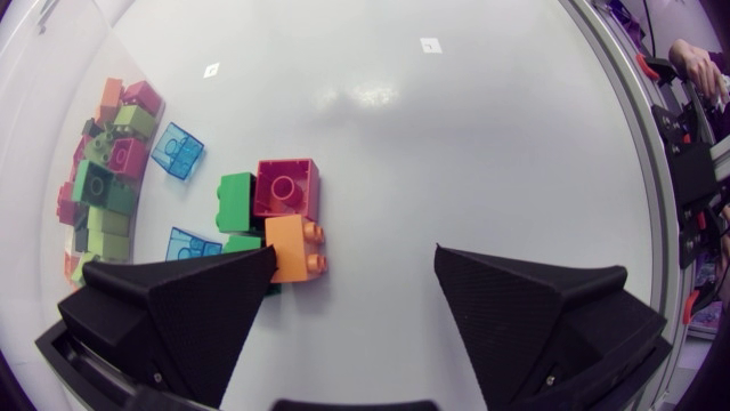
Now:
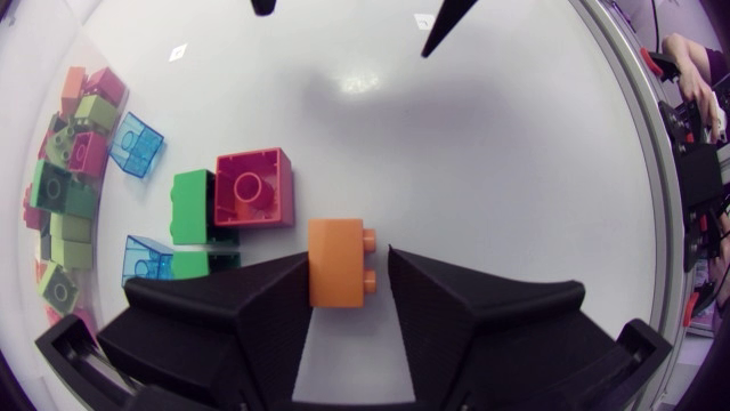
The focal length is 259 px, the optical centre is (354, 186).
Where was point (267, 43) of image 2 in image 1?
[295, 64]
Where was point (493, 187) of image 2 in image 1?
[492, 188]
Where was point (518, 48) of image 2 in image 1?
[519, 62]
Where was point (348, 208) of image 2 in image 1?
[367, 206]
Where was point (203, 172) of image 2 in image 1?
[247, 174]
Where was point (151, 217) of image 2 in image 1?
[191, 213]
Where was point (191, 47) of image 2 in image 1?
[224, 64]
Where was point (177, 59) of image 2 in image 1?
[211, 76]
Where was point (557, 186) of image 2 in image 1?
[553, 187]
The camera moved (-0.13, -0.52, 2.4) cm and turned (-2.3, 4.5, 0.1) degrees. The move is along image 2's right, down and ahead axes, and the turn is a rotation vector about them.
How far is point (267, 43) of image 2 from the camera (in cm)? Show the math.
Match in image 1: (295, 64)
Lens distortion: too large to triangulate
Depth ≈ 14.9 cm
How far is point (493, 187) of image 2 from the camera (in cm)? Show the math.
Match in image 1: (492, 188)
Lens distortion: too large to triangulate
Depth ≈ 12.2 cm
